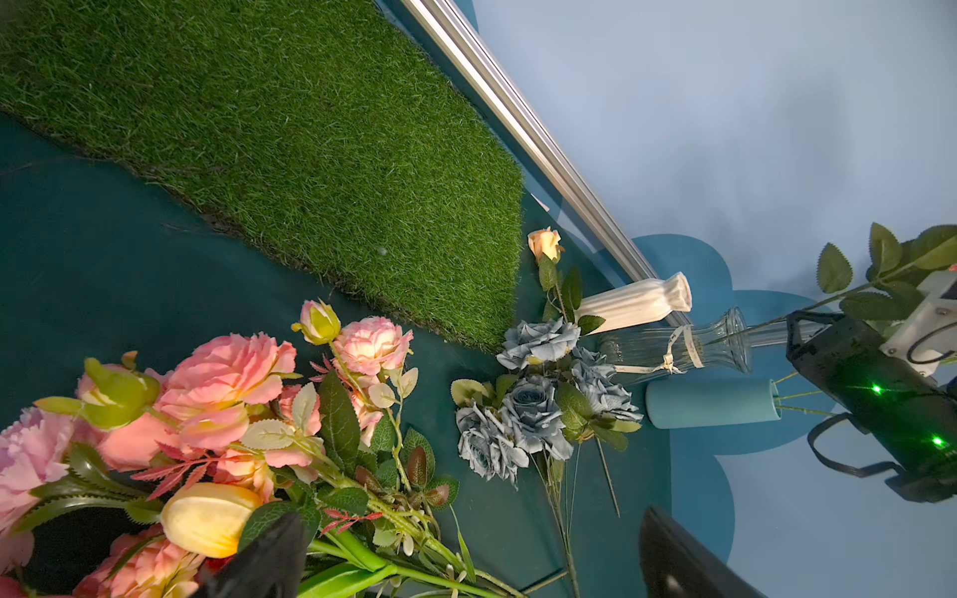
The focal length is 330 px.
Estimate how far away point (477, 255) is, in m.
0.42
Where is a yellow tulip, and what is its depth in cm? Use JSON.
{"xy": [204, 516], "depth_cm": 17.3}
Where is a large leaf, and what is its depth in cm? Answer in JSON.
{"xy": [340, 422], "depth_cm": 23.2}
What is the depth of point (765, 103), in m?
0.40
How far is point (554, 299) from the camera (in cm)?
52.6
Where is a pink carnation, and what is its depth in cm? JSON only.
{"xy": [370, 343], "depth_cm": 25.5}
